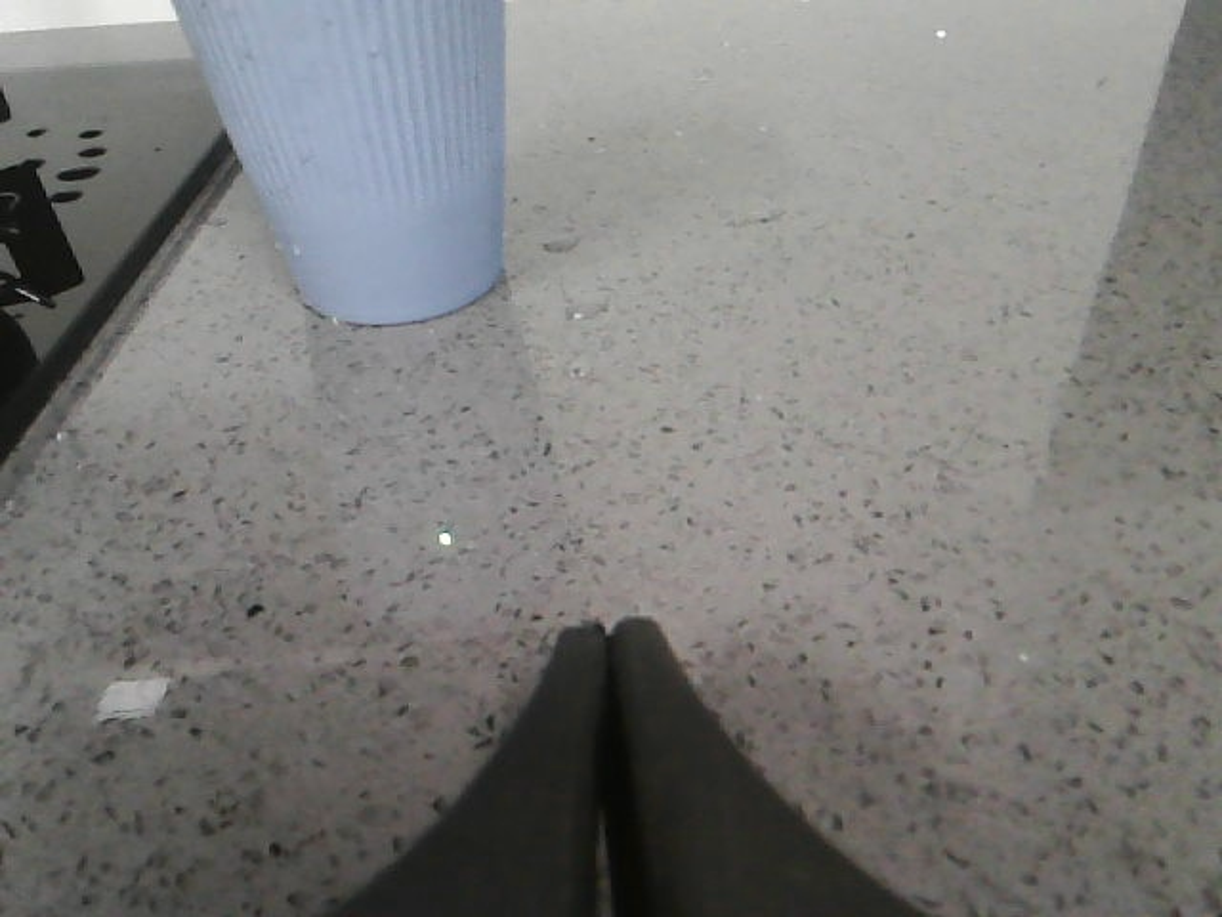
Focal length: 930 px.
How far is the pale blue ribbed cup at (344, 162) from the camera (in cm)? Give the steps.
Physical span ≈ 6.1 cm
Endpoints: (241, 162), (503, 162)
Span in the image = 503 - 241 = 262 px
Distance from the camera = focal length · physical span / span in the image = 930 · 6.1 / 262 = 21.7 cm
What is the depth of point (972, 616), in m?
0.16
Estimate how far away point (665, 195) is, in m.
0.30
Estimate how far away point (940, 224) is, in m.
0.28
